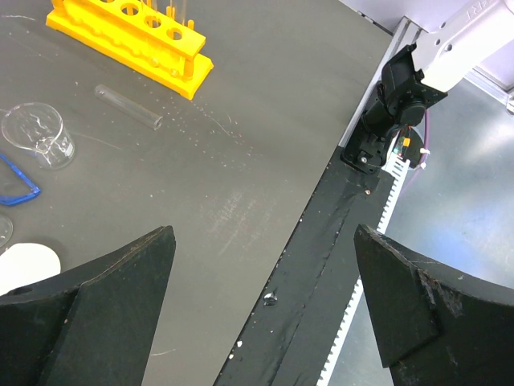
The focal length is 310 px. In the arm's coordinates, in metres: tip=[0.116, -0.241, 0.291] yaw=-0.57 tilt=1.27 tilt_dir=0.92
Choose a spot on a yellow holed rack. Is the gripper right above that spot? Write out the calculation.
Yellow holed rack: pixel (136, 35)
Spot straight below the gripper: (210, 288)
Gap right in the image ~ -0.127 m
Gap up in the image ~ 0.315 m
Image right, in the arm's axes = (cos(yaw), sin(yaw)) = (cos(-0.57), sin(-0.57)) = (0.842, -0.540)
Image up, in the arm's axes = (-sin(yaw), cos(yaw)) = (0.540, 0.842)
Move = gap right * image right + gap up * image up = -0.127 * (0.842, -0.540) + 0.315 * (0.540, 0.842) = (0.063, 0.334) m
Target = tip + move = (0.116, -0.241) + (0.063, 0.334) = (0.179, 0.093) m
Length of the move = sqrt(0.063**2 + 0.334**2) = 0.340 m
Lined up (within 0.02 m)? 0.340 >= 0.02, so no
